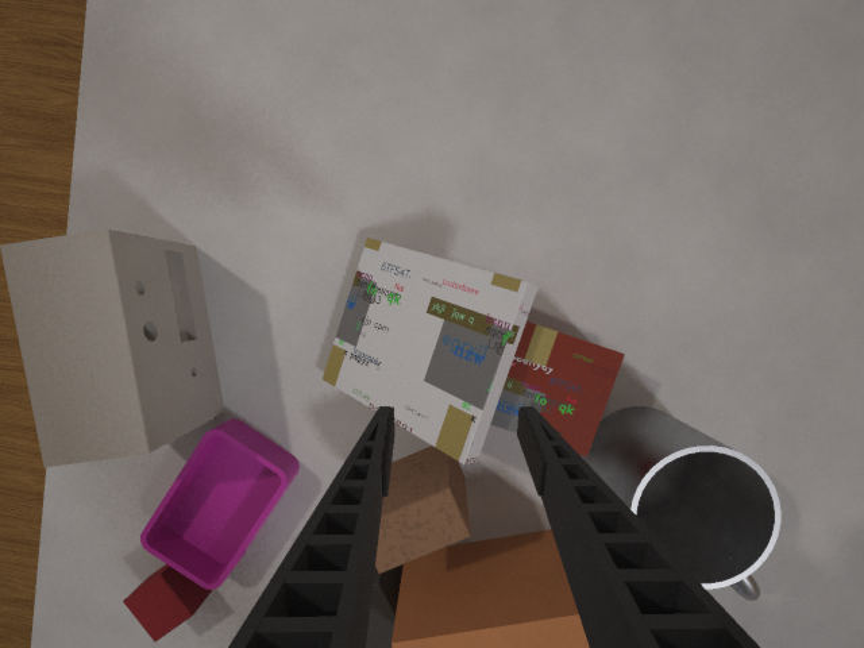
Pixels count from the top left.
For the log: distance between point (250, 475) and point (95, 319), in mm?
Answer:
About 145 millimetres.
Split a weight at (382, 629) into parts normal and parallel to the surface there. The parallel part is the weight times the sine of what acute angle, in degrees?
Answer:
About 0°.
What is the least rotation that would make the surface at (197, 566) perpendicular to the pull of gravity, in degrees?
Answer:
About 90°.
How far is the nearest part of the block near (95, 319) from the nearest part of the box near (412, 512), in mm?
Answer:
About 115 millimetres.
